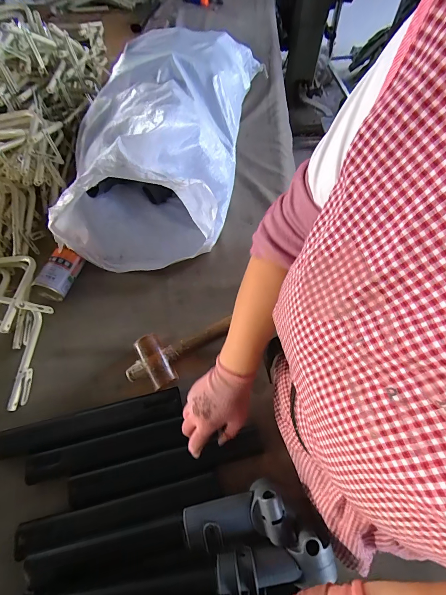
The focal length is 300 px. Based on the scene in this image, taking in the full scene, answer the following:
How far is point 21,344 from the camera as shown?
60.8 centimetres

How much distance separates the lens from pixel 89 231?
682 mm

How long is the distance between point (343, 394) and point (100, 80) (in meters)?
1.401

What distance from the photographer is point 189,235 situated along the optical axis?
73.2 centimetres

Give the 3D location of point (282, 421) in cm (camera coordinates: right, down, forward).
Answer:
(8.6, 17.9, 43.2)

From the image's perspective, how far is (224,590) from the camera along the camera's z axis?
0.390 metres

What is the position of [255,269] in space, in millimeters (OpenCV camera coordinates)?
(41, -36, 380)

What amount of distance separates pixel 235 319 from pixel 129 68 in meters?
0.639

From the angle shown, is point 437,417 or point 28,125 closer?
point 437,417

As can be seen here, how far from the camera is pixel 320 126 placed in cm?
216.4

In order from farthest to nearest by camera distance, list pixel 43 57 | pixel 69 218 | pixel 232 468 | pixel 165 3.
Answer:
pixel 165 3 > pixel 43 57 > pixel 69 218 > pixel 232 468

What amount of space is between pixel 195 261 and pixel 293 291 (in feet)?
1.507

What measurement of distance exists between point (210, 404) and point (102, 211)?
1.797ft

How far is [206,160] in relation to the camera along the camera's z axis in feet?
2.080

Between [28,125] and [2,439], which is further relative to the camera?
[28,125]

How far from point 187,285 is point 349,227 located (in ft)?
1.638

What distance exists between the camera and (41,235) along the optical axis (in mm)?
747

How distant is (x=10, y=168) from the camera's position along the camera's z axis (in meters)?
0.643

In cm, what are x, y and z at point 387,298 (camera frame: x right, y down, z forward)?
(10.0, 0.0, 18.1)

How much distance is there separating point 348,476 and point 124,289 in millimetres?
565

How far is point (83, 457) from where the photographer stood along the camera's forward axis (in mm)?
514

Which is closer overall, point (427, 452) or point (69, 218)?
point (427, 452)

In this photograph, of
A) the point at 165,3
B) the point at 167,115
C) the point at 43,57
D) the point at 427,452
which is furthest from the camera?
the point at 165,3
